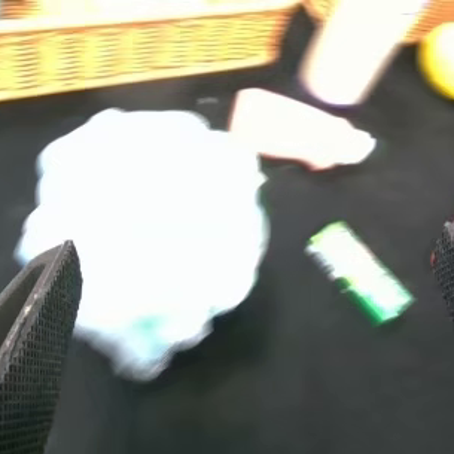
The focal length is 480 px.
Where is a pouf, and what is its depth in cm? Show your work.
Pixel: (154, 224)
Endpoints: (75, 130), (223, 313)
Apparent span = sqrt((223 - 75)**2 + (313 - 130)**2) = 235 px
True span ~ 13.1 cm
Depth = focal length * true span / apparent span = 480 * 13.1 / 235 = 26.8 cm
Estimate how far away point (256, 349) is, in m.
0.321
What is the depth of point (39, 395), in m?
0.096
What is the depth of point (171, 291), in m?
0.253
